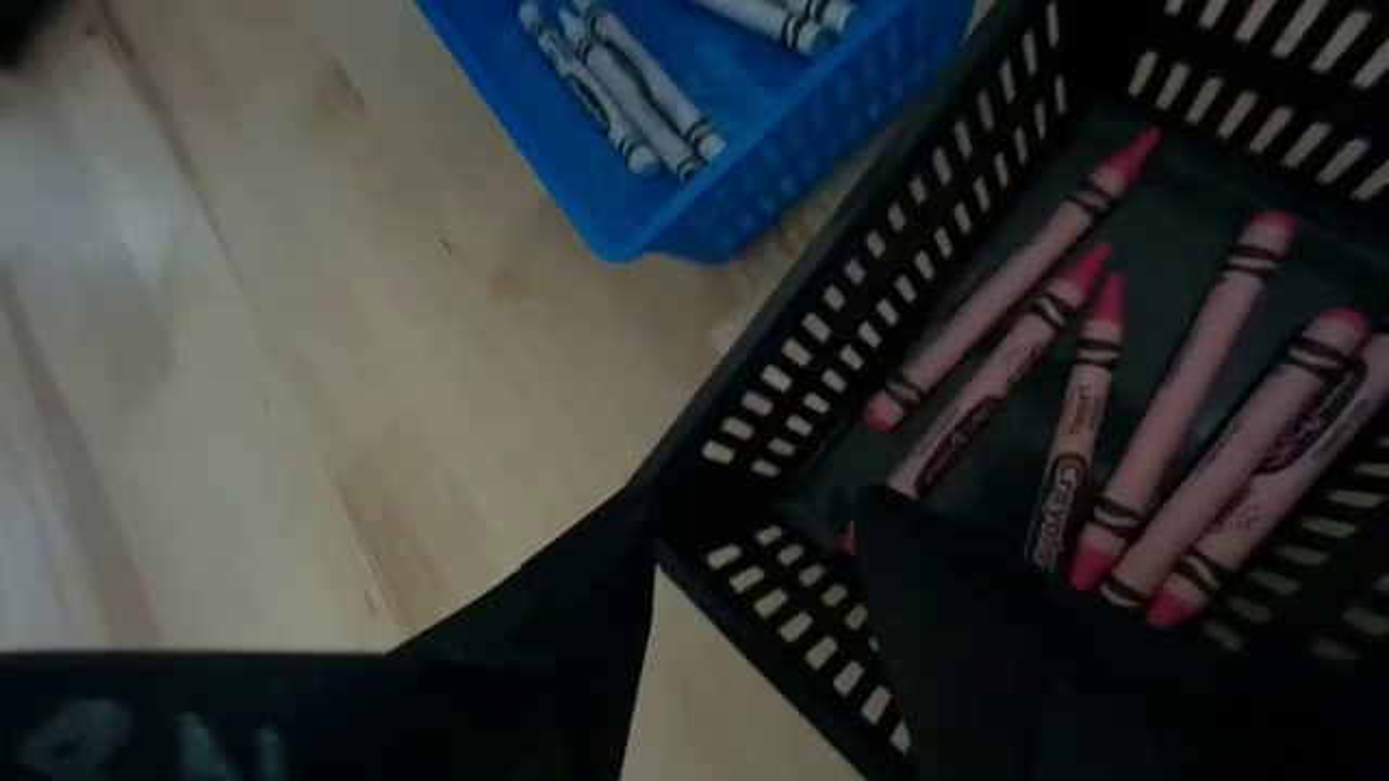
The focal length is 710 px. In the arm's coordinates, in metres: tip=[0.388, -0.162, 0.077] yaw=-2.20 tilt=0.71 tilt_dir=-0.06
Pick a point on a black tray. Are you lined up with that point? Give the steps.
Black tray: pixel (825, 413)
Going straight down, the gripper lands at: (865, 533)
Offset right in the picture ≈ -0.005 m
Offset up in the picture ≈ 0.029 m
Picture right, in the arm's axes = (cos(yaw), sin(yaw)) = (cos(-2.20), sin(-2.20)) = (-0.589, -0.808)
Picture up, in the arm's axes = (-sin(yaw), cos(yaw)) = (0.808, -0.589)
Move = offset right * picture right + offset up * picture up = -0.005 * (-0.589, -0.808) + 0.029 * (0.808, -0.589) = (0.026, -0.013) m
Goal = tip + move = (0.388, -0.162) + (0.026, -0.013) = (0.414, -0.175) m
Distance to move = sqrt(0.026^2 + (-0.013)^2) = 0.029 m
Lined up (within 0.02 m)? 0.029 >= 0.02, so no
